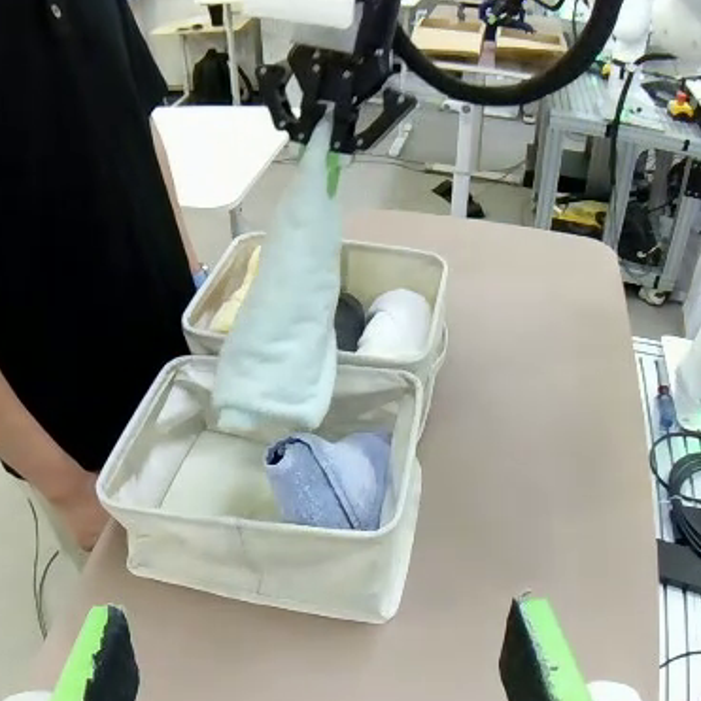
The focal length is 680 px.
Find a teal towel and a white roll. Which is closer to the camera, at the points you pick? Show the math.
Teal towel: at (282, 295), depth ≈ 50.1 cm
White roll: at (395, 322), depth ≈ 79.5 cm
Compare the depths: 50.1 < 79.5
Closer to the camera: teal towel
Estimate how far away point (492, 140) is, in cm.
322.7
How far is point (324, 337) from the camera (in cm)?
52.8
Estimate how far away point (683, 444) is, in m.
0.970
